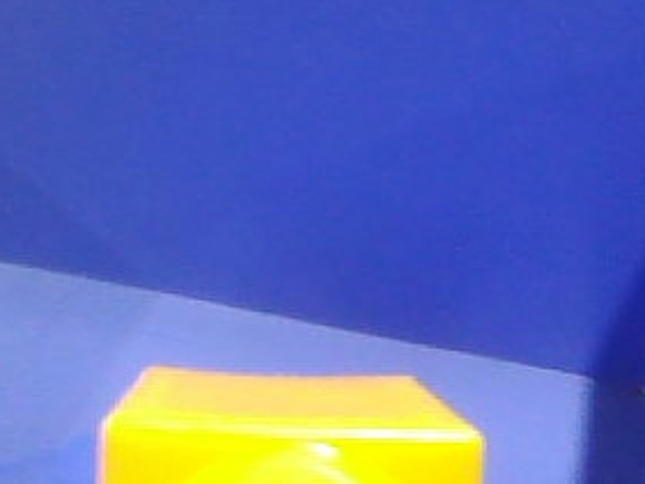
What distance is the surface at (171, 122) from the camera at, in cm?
Approximately 46.7 cm
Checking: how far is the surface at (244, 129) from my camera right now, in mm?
Approximately 459 mm
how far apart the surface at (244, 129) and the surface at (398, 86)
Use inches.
Approximately 2.6 in
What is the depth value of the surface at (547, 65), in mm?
Approximately 416 mm
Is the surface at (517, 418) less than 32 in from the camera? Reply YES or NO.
YES
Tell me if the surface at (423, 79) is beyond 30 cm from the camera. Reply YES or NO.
YES
